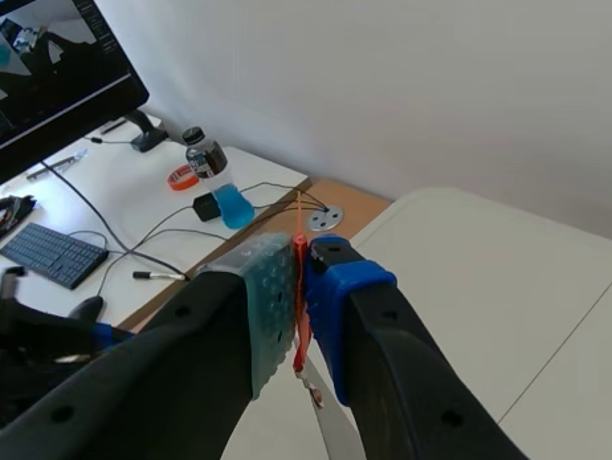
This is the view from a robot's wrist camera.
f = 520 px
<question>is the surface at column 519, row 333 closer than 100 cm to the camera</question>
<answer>Yep</answer>
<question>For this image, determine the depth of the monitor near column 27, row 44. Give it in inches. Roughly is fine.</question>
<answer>49 in</answer>
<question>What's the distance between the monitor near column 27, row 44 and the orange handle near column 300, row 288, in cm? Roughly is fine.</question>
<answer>134 cm</answer>
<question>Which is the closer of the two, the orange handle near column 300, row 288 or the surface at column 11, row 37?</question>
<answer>The orange handle near column 300, row 288</answer>
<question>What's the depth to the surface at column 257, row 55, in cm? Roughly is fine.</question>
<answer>106 cm</answer>
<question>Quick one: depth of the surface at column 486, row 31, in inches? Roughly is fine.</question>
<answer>24 in</answer>
